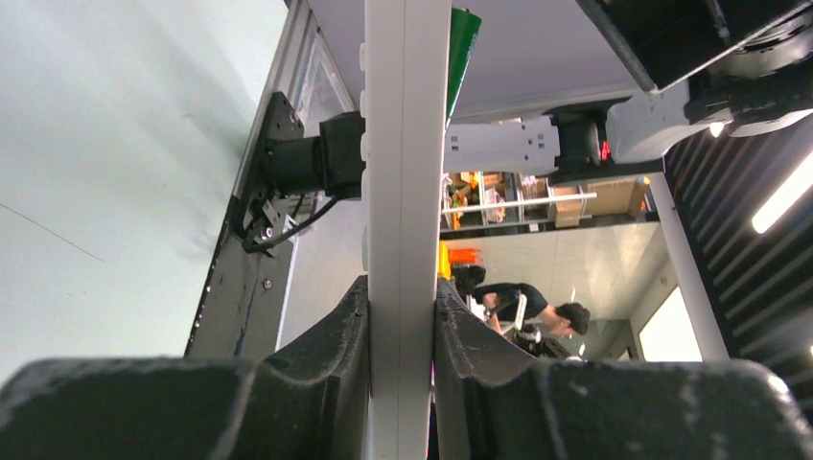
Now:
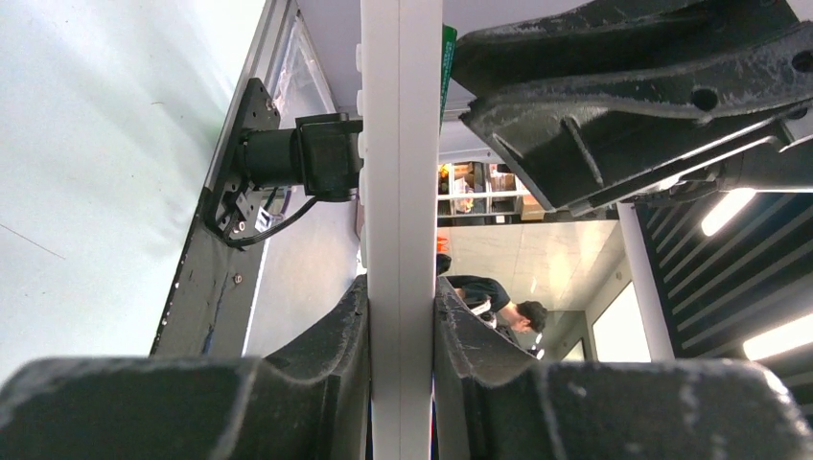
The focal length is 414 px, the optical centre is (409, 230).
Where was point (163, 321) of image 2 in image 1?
[196, 323]
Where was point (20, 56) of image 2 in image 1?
[62, 75]
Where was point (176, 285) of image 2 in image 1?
[208, 289]
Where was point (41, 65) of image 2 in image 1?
[81, 83]
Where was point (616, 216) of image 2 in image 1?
[657, 218]
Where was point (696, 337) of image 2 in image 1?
[755, 343]
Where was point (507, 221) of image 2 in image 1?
[541, 229]
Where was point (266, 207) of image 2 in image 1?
[293, 215]
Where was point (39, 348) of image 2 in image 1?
[81, 346]
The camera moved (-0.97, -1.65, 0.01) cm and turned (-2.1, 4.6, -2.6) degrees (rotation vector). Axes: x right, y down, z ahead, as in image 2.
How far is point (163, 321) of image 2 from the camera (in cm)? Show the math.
Match in image 1: (196, 323)
Lens distortion: small
Without the rotation = (196, 323) rotated by (2.1, -4.6, 2.6) degrees = (150, 300)
Shift in y = 300 - 321 = -21 px
Pixels from centre = 300 - 230 = 70 px
Depth = (focal length * move down - pixels from centre * move ahead) / shift = (414 * (-1.65) - 70 * 0.01) / (-21) = (-683.1 - 0.7) / (-21) = -683.8 / (-21) = 32.6 cm
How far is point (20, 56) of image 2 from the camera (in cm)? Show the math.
Match in image 1: (62, 75)
Lens distortion: small
Without the rotation = (62, 75) rotated by (2.1, -4.6, 2.6) degrees = (4, 27)
Shift in y = 27 - 56 = -29 px
Pixels from centre = 27 - 230 = -203 px
Depth = (focal length * move down - pixels from centre * move ahead) / shift = (414 * (-1.65) - (-203) * 0.01) / (-29) = (-683.1 - (-2.03)) / (-29) = -681.07 / (-29) = 23.5 cm
